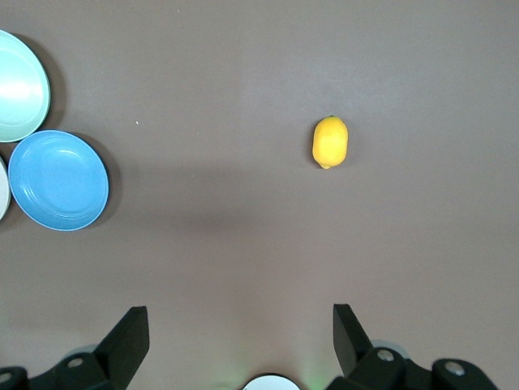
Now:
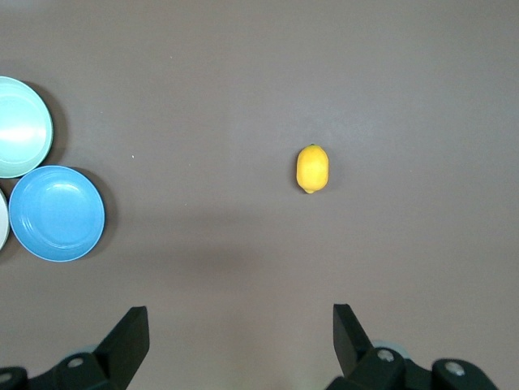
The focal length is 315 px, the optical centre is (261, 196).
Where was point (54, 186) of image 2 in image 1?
[55, 152]
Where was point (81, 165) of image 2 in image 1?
[81, 130]
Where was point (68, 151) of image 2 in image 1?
[67, 114]
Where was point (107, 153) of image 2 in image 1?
[109, 118]
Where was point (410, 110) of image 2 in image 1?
[442, 80]
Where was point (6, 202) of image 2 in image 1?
[6, 168]
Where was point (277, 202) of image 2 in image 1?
[290, 177]
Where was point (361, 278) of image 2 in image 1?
[373, 257]
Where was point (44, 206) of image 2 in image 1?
[45, 173]
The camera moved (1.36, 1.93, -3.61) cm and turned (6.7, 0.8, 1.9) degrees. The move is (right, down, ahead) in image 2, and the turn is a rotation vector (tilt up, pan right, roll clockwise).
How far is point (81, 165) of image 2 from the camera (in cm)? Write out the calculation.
Same point in image 1: (81, 130)
Lens distortion: small
With the camera's turn undone = (81, 130) rotated by (-6.7, -0.8, -1.9) degrees = (77, 173)
Shift in y = 173 − 165 = 8 px, too small to triangulate
Estimated depth ≈ 64.4 cm
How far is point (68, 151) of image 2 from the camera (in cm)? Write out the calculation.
Same point in image 1: (67, 114)
Lens distortion: small
With the camera's turn undone = (67, 114) rotated by (-6.7, -0.8, -1.9) degrees = (63, 158)
Shift in y = 158 − 151 = 7 px, too small to triangulate
Estimated depth ≈ 64.2 cm
